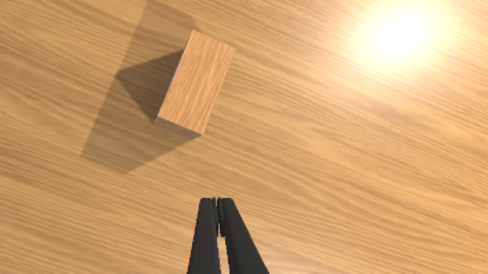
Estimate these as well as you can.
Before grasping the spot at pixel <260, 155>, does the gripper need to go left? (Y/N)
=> N.
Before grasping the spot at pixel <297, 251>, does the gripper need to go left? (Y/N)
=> N.
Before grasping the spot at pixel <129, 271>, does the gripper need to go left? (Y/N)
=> Y.
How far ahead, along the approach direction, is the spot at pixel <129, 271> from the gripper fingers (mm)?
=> 242 millimetres.
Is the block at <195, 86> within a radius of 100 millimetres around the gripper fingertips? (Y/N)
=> N.
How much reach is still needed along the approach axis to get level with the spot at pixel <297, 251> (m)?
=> 0.274 metres.
